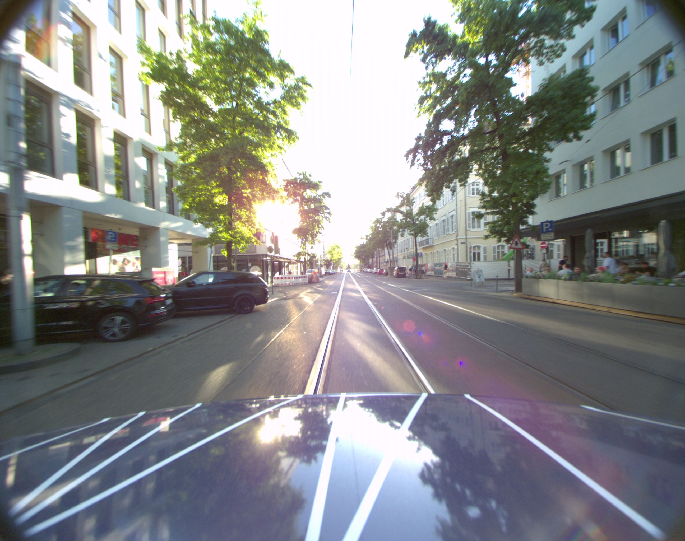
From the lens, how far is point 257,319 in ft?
29.5

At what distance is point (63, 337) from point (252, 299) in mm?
5076

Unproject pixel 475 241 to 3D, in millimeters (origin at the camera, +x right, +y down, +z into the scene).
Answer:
(15649, -3715, 28507)

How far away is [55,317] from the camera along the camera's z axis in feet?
17.7

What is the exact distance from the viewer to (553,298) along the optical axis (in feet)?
31.1

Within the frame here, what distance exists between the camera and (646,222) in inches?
426

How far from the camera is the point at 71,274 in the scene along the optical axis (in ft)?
26.2

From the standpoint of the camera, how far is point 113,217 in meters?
9.50

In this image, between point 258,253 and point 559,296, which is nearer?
point 559,296

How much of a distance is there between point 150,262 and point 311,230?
738 inches

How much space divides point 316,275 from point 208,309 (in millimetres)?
23651

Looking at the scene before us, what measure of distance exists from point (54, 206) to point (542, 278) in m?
17.9

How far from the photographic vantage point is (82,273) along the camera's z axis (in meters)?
8.31

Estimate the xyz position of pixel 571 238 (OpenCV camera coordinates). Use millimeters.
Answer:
(13752, -2078, 14532)

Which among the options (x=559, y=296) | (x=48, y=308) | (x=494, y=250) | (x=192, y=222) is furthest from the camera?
(x=494, y=250)

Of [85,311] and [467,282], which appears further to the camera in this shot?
[467,282]

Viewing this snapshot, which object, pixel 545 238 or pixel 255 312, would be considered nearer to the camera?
pixel 255 312

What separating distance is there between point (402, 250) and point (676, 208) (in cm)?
5073

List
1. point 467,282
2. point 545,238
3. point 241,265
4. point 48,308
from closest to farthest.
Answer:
1. point 48,308
2. point 545,238
3. point 467,282
4. point 241,265

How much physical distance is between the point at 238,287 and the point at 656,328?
41.9 ft

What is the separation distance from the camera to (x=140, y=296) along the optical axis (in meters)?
6.20

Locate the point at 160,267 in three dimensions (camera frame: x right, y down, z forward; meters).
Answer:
(-8.99, -0.27, 11.76)

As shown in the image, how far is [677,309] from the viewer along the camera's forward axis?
5880 millimetres
